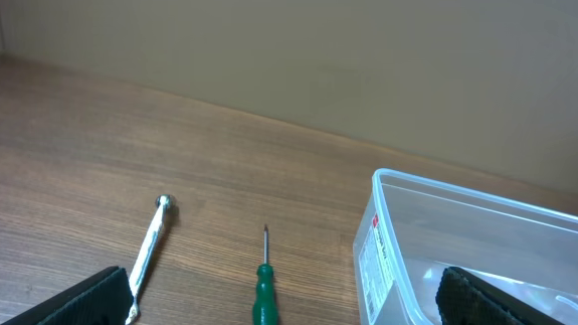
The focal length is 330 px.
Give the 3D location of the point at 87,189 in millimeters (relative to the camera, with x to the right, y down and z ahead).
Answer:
(-214, 29, 345)

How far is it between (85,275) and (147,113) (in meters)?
0.312

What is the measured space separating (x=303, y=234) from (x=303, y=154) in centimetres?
18.5

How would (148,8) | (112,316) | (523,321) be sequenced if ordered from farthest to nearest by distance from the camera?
(148,8), (112,316), (523,321)

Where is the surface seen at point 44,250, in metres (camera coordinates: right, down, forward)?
(-0.207, 0.074, 0.272)

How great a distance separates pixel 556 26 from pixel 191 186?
595 millimetres

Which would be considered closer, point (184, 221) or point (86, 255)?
point (86, 255)

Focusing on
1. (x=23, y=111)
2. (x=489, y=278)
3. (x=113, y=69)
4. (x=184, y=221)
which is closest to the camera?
(x=184, y=221)

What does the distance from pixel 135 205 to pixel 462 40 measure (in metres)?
0.537

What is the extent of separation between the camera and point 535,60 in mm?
532

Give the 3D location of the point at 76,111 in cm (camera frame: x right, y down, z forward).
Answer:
(-31.0, -7.5, 47.3)

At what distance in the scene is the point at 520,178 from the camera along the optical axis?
64.1cm

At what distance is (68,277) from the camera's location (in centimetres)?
25.7

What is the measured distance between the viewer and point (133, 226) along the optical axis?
31.7 cm

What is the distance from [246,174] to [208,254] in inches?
5.82

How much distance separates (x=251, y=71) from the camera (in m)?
0.576

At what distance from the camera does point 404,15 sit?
1.689 feet

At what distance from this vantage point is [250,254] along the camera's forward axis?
0.324 meters

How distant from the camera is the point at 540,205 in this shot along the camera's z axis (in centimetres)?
57.6

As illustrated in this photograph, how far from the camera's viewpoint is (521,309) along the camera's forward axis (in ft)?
0.217

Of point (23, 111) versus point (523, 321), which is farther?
point (23, 111)

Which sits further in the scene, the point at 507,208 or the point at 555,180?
the point at 555,180

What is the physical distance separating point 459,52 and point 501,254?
0.334m
